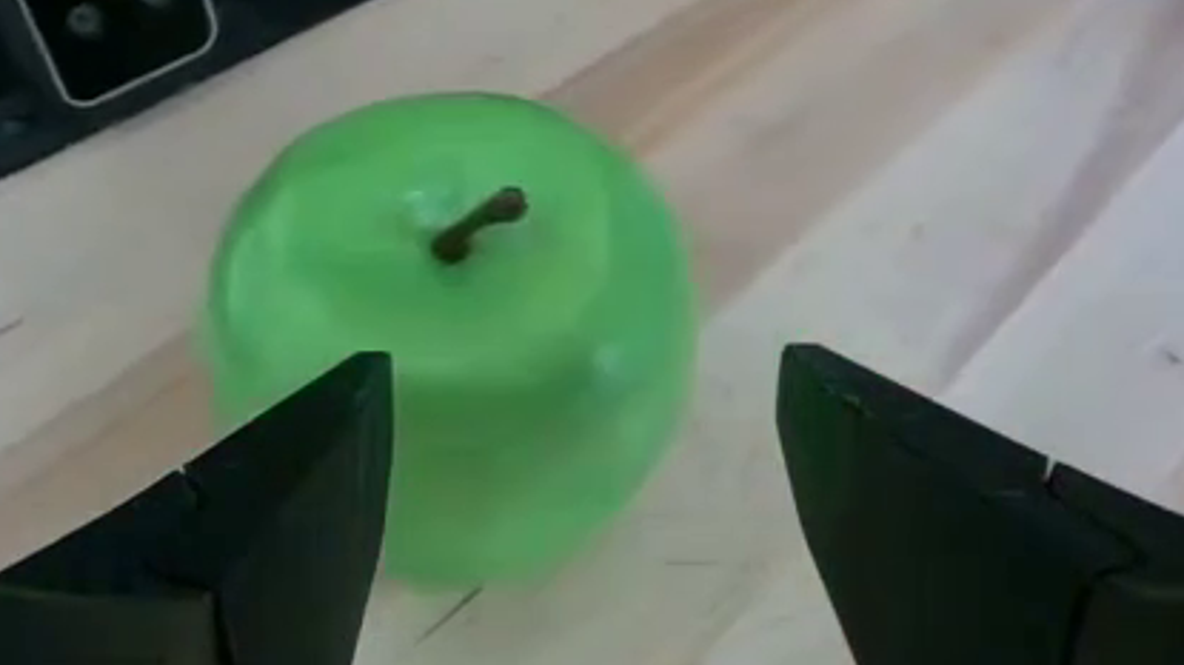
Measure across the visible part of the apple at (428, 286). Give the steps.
Physical span ≈ 7.2 cm
Edge pixels: (286, 152), (638, 486)
Span in the image = √((638 − 286)² + (486 − 152)²) = 485 px
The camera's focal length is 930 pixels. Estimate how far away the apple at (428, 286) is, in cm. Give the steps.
Distance from the camera = focal length × physical span / span in the image = 930 × 7.2 / 485 = 13.8 cm
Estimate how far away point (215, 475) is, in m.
0.07
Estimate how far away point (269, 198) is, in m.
0.14
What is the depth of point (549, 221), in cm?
13.1
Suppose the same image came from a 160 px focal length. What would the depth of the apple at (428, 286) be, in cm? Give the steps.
Distance from the camera = focal length × physical span / span in the image = 160 × 7.2 / 485 = 2.4 cm
